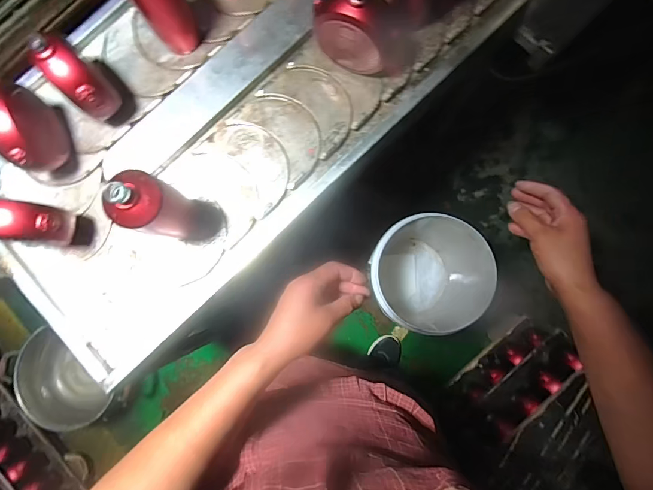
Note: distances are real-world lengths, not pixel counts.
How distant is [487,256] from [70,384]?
137.3cm

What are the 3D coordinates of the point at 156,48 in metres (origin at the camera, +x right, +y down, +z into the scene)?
(-0.324, -0.374, 0.676)

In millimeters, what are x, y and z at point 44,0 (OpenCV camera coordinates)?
(-969, -841, 1211)

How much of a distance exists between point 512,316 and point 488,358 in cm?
17.9

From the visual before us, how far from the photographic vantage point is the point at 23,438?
114.7 centimetres

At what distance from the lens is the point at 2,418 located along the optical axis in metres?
1.150

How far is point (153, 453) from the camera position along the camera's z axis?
308mm

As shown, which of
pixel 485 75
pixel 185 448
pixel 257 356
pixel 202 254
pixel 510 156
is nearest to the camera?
pixel 185 448

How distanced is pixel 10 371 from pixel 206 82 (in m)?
1.116

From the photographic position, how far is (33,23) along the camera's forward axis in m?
1.245

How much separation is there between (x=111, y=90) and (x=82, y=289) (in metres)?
0.350

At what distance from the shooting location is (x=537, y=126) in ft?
4.493

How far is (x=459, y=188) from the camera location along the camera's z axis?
1325mm

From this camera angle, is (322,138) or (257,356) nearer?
(257,356)

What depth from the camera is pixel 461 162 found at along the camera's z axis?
1.304m

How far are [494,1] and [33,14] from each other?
1.484 metres

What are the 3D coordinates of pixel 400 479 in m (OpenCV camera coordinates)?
(0.058, 0.183, 0.284)

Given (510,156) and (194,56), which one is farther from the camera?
(510,156)

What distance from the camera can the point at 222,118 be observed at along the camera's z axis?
0.652m

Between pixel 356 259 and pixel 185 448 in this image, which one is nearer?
pixel 185 448

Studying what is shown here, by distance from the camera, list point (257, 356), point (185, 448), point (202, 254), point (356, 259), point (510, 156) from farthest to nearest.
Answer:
point (510, 156) > point (356, 259) > point (202, 254) > point (257, 356) > point (185, 448)

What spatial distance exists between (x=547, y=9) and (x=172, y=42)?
0.665 metres

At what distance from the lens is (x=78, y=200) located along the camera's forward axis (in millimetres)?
649
